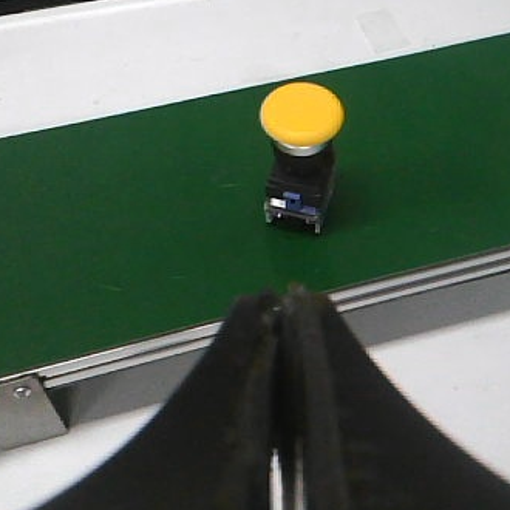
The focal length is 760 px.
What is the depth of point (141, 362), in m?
0.37
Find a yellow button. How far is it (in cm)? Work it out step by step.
Position in the image: (300, 112)
Edges: (260, 114), (343, 114)
Size in pixels = 343 - 260 = 83 px
Physical size: about 3.8 cm
Distance = focal length * physical size / size in pixels = 760 * 3.8 / 83 = 34.8 cm
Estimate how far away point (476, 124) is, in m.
0.44
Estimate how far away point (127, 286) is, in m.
0.38
